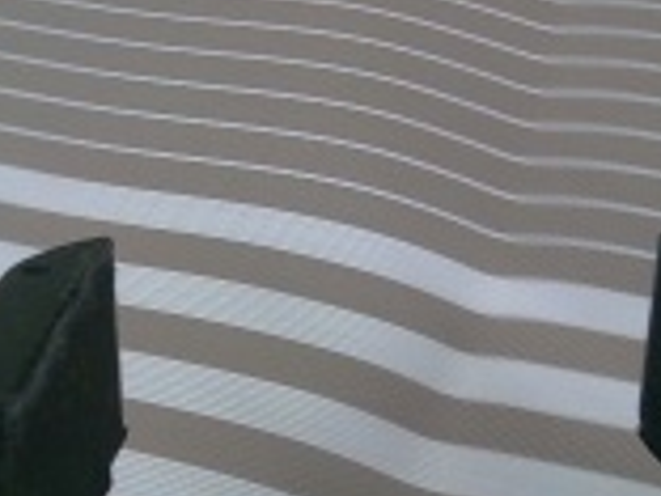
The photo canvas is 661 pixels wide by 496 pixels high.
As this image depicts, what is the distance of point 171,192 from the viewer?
246 millimetres

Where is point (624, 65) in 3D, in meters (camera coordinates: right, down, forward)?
(0.085, -0.052, 0.266)

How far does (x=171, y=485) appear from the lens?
20.3cm

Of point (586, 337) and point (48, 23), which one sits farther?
point (48, 23)

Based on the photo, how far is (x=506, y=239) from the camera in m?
0.236

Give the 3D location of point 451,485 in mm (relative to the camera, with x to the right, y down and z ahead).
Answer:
(26, 51, 202)

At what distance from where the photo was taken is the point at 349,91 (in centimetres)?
26.4

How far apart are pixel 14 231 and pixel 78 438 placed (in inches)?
6.58

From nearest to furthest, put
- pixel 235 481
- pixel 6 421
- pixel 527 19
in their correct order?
pixel 6 421 → pixel 235 481 → pixel 527 19

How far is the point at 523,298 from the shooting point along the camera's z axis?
226mm

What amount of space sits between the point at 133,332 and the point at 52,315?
5.60 inches

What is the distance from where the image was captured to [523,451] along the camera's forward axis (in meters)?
0.205

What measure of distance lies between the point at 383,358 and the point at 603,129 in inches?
3.63

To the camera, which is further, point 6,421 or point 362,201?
point 362,201

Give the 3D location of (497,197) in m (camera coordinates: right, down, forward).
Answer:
(0.044, -0.013, 0.243)

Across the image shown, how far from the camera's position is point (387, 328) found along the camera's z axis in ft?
0.732

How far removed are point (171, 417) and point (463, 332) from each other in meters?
0.072

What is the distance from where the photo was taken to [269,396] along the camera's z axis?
8.44 inches

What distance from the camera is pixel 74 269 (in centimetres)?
9.3

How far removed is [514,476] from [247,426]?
0.197 feet

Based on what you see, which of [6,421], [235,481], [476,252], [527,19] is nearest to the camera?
[6,421]

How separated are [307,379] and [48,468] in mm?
141

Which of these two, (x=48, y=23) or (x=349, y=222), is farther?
(x=48, y=23)
